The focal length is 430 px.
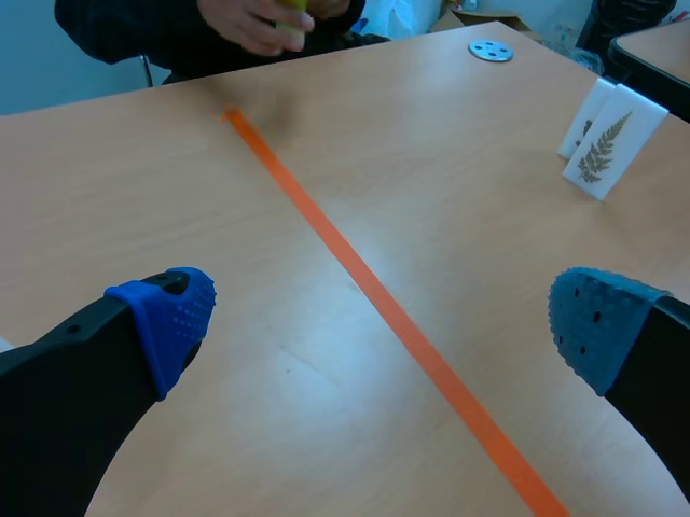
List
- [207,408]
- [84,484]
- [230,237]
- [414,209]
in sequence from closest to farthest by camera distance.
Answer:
[84,484] < [207,408] < [230,237] < [414,209]

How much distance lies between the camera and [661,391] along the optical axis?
81 mm

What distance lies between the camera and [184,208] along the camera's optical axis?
1.348ft

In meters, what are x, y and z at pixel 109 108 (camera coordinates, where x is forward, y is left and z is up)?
(0.499, 0.285, 0.189)

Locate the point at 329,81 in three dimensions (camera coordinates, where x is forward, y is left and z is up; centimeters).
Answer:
(57.3, 2.6, 25.2)

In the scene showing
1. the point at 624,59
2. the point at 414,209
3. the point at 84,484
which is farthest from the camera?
the point at 624,59

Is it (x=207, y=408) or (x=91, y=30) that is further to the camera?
(x=91, y=30)

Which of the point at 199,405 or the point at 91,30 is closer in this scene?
the point at 199,405

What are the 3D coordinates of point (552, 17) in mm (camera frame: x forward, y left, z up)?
(2163, -1050, 1287)

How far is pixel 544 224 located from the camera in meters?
0.44

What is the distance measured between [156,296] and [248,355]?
0.24 m

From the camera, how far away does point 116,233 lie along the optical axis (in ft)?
1.26

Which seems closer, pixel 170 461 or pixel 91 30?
pixel 170 461

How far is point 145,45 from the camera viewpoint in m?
0.54

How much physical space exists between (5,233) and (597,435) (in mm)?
518

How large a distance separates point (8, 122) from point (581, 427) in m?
0.64

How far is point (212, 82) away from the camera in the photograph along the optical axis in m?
0.55

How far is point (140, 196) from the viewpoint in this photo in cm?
41.6

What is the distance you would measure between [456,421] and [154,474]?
207mm

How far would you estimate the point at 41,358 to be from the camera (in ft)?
0.21

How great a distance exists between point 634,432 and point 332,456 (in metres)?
0.23

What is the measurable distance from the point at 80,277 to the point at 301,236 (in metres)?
0.19

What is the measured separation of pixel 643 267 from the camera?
41.7cm
